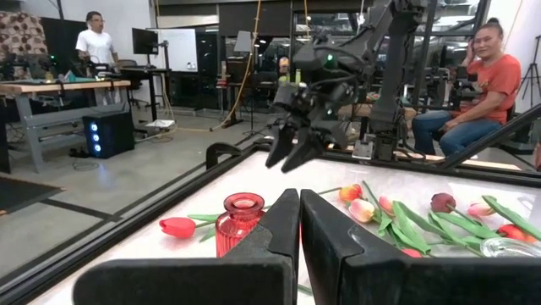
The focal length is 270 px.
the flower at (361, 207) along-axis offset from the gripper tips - 0.30 m
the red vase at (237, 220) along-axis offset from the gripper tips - 0.10 m
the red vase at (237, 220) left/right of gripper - left
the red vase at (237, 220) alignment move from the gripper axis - left 0.04 m, down 0.07 m
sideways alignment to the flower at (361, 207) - right 0.14 m
